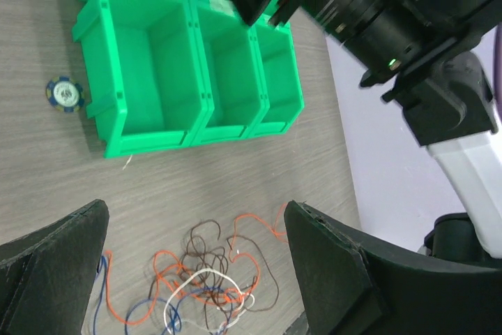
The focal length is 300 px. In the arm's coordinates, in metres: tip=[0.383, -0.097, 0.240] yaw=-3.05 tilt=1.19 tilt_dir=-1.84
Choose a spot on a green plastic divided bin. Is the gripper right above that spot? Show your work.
Green plastic divided bin: at (135, 34)
Where the gripper would land: (56, 214)
Offset right in the image ≈ 0.075 m
Offset up in the image ≈ 0.241 m
Image right, in the arm's axes = (cos(yaw), sin(yaw)) = (cos(-3.05), sin(-3.05)) = (-0.996, -0.091)
Image up, in the arm's axes = (-sin(yaw), cos(yaw)) = (0.091, -0.996)
Move = offset right × image right + offset up × image up = 0.075 × (-0.996, -0.091) + 0.241 × (0.091, -0.996) = (-0.053, -0.247) m
New position = tip + move = (0.383, -0.097) + (-0.053, -0.247) = (0.330, -0.344) m
Distance to move = √((-0.053)² + (-0.247)²) = 0.253 m
Lined up (within 0.02 m)? 0.253 ≥ 0.02, so no
